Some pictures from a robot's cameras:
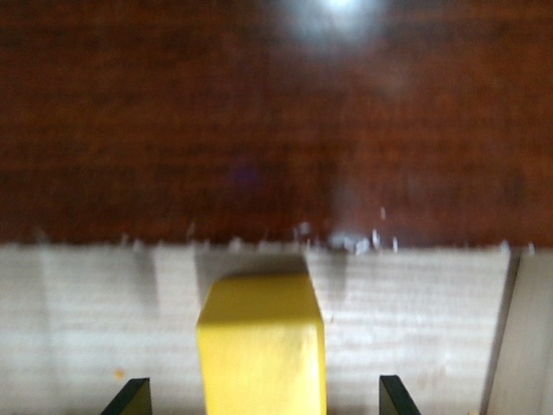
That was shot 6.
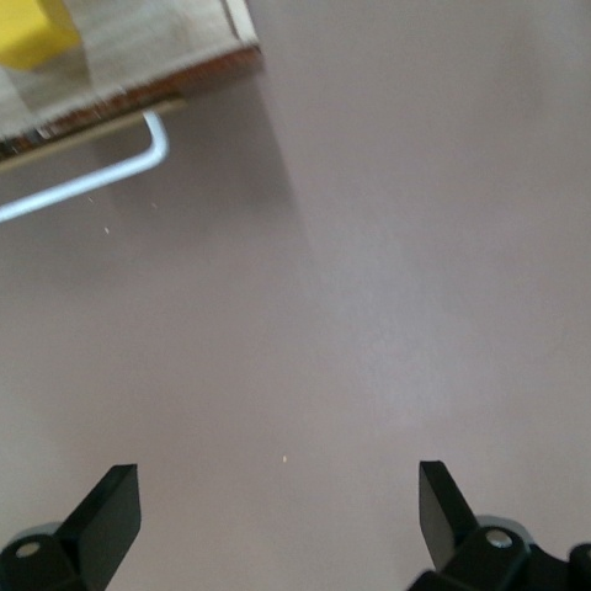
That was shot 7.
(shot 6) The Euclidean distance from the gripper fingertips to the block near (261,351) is 24 millimeters.
